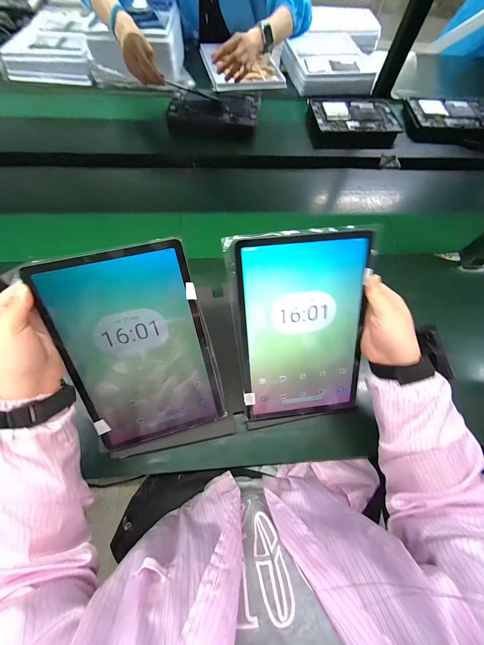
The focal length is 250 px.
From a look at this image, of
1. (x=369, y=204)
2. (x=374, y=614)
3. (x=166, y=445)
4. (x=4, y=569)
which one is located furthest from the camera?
(x=369, y=204)

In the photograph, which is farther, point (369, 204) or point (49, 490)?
point (369, 204)

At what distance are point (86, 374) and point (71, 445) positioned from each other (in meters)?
0.078

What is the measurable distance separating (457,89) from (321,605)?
195.1 cm

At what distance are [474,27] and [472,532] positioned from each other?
1.661m

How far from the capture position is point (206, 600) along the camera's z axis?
19.9cm

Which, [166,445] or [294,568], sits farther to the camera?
[166,445]

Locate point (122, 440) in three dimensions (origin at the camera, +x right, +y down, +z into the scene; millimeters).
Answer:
(-167, 166, 344)

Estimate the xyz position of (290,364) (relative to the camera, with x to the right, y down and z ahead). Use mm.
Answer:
(67, 58, 340)

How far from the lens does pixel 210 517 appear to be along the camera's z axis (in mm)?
331

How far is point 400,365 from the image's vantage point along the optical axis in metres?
0.295

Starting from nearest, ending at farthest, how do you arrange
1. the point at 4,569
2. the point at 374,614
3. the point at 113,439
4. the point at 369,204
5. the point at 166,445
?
the point at 374,614, the point at 4,569, the point at 113,439, the point at 166,445, the point at 369,204

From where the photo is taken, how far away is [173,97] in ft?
2.362

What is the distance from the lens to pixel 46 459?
24.3 centimetres

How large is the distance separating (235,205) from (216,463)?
1.028m

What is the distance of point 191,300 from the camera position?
29.8 cm

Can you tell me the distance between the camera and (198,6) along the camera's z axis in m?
0.838

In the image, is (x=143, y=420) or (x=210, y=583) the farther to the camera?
(x=143, y=420)

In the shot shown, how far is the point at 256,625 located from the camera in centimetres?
20.2

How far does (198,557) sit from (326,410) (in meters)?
0.245

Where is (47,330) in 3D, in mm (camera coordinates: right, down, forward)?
(-214, 8, 269)

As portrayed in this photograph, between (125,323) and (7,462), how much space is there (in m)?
0.166

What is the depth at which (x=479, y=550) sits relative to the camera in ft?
0.764
